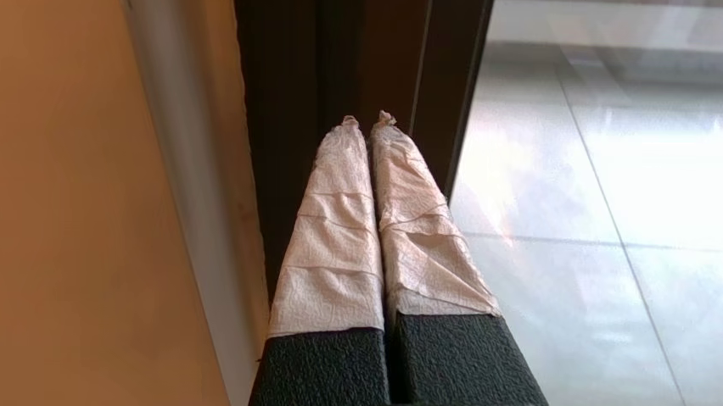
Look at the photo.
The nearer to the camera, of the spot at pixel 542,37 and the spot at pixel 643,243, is the spot at pixel 643,243.
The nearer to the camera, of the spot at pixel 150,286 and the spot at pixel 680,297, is the spot at pixel 150,286.
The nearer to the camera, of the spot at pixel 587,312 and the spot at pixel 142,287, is the spot at pixel 142,287.
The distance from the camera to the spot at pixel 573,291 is 1.51 m.
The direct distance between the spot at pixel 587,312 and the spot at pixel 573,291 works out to 0.07 m.
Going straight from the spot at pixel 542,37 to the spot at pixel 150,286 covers 2.24 m.
